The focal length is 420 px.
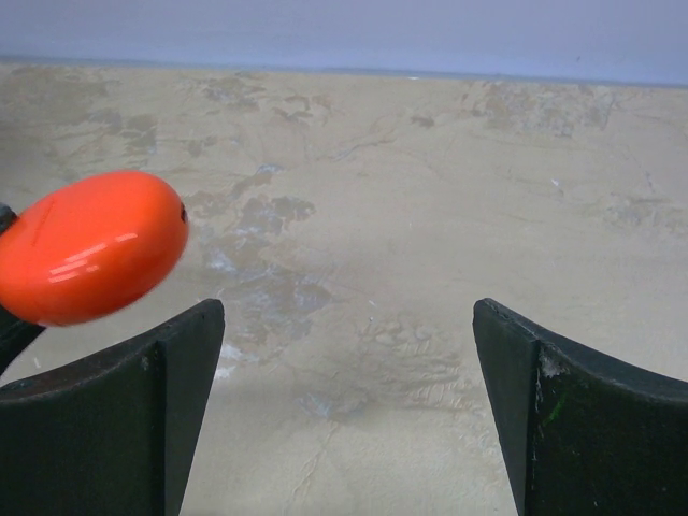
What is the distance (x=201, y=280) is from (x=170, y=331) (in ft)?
0.72

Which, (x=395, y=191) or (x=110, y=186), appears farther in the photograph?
(x=395, y=191)

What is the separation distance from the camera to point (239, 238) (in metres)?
0.34

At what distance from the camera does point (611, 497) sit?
0.07 meters

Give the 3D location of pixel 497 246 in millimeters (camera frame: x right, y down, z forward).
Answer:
(119, -14, 343)

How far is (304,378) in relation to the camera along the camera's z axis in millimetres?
284

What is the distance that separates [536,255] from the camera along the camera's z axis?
0.34m

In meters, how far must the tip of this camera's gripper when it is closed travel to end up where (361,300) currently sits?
0.17

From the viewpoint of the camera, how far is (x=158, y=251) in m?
0.10

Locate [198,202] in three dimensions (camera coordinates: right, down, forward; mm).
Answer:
(-130, -52, 359)

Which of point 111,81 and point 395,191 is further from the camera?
point 111,81

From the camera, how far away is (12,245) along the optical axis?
3.93 inches

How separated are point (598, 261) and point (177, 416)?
0.34 meters

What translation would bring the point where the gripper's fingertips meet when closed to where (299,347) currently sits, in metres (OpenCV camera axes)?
(-0.035, 0.043, 0.145)

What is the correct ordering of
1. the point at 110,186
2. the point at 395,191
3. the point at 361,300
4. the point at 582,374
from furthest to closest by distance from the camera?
the point at 395,191
the point at 361,300
the point at 110,186
the point at 582,374

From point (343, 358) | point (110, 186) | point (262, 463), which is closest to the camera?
point (110, 186)

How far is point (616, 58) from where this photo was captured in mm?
459

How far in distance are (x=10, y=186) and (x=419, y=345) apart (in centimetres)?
37.3

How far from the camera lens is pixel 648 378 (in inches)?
3.13

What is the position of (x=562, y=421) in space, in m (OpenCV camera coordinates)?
(0.044, 0.033, 0.088)

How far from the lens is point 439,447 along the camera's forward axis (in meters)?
0.26

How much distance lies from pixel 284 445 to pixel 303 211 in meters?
0.18

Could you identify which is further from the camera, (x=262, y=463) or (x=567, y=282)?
(x=567, y=282)

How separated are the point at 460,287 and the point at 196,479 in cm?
22.1

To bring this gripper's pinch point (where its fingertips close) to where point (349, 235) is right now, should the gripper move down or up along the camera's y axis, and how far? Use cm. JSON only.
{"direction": "up", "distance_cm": 3.8}

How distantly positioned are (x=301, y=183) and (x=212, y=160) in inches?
3.42

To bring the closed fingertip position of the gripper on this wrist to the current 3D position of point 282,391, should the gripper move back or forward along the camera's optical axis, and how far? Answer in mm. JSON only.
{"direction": "forward", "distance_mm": 129}
